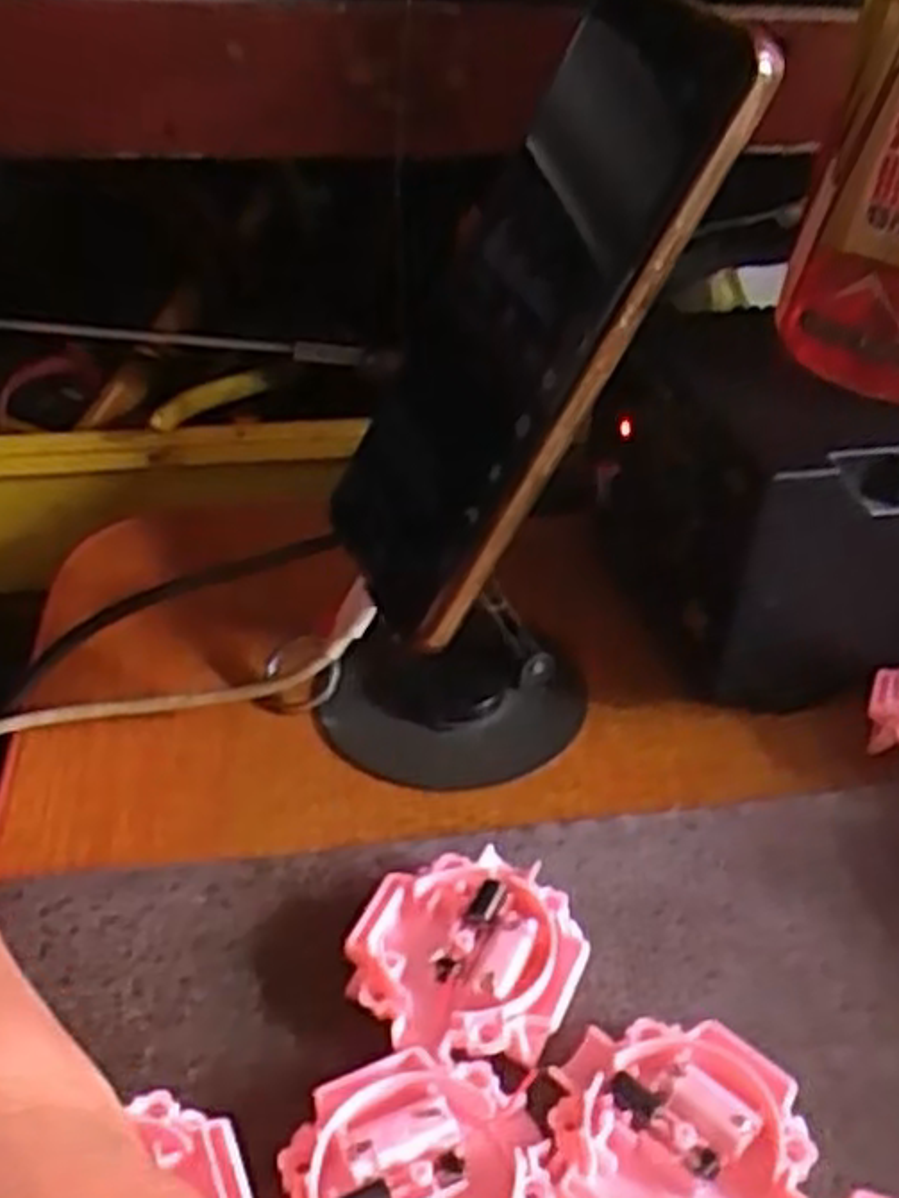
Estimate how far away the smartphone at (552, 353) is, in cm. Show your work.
Edge pixels: (707, 7), (378, 611)
Physical span across the view: about 17.2 cm
Apparent span = sqrt((707 - 378)^2 + (611 - 7)^2) = 688 px
Focal length: about 1210 px
Depth = focal length * physical span / apparent span = 1210 * 17.2 / 688 = 30.2 cm
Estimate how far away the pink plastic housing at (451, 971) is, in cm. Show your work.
Edge pixels: (344, 953), (589, 953)
Physical span across the view: about 5.8 cm
Apparent span = 589 - 344 = 245 px
Depth = focal length * physical span / apparent span = 1210 * 5.8 / 245 = 28.6 cm
